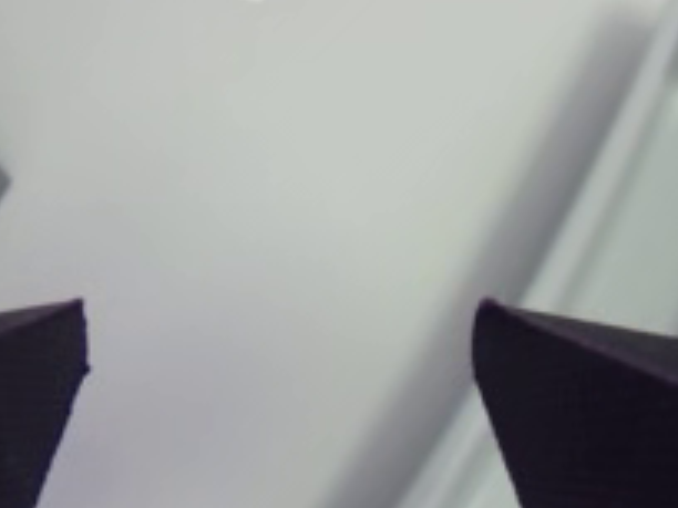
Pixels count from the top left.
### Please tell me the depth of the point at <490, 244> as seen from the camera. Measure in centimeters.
29.7 centimeters

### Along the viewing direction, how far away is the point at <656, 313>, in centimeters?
27.6 centimeters

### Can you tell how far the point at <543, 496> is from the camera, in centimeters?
9.3 centimeters

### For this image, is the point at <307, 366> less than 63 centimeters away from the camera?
Yes

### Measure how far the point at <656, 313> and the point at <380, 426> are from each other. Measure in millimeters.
113 millimeters

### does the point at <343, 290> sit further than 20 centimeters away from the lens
Yes

